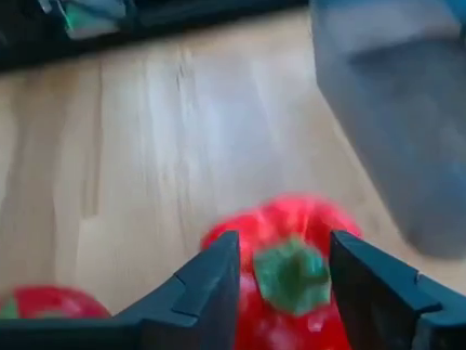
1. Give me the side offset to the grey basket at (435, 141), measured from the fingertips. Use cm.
right by 10.6 centimeters
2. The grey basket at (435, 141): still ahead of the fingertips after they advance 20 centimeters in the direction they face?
no
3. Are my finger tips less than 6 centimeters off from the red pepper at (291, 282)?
yes
